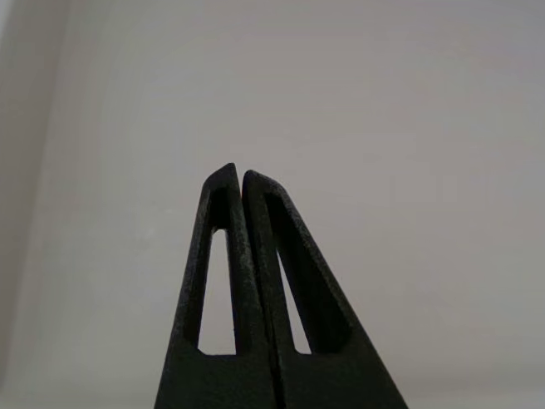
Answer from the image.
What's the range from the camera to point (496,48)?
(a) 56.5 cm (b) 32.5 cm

b

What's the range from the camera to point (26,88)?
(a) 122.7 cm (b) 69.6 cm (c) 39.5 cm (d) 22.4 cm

d

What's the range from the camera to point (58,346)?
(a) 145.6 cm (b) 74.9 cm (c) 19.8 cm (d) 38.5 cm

c

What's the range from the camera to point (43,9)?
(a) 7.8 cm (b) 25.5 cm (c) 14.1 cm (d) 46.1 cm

b

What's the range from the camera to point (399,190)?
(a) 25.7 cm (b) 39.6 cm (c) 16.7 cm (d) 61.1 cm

a

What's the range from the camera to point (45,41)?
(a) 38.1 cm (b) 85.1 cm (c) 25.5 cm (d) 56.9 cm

c

